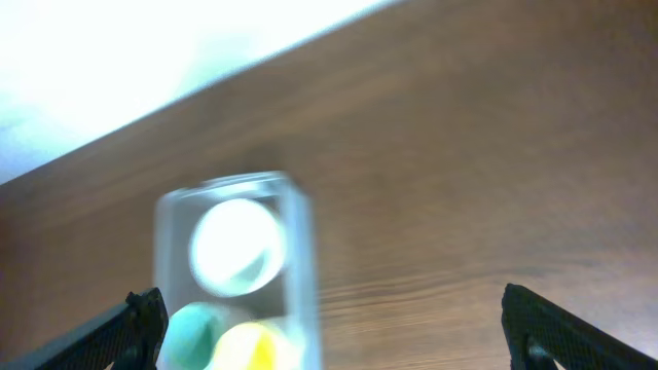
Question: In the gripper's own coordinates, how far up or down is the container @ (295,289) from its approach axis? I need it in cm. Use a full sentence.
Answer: The TCP, moving up or down in the gripper's own frame to center on the container @ (295,289), needs to go 19.2 centimetres down.

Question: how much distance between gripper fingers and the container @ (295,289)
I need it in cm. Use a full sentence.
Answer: Right now, the container @ (295,289) is 29.3 centimetres from the gripper tips.

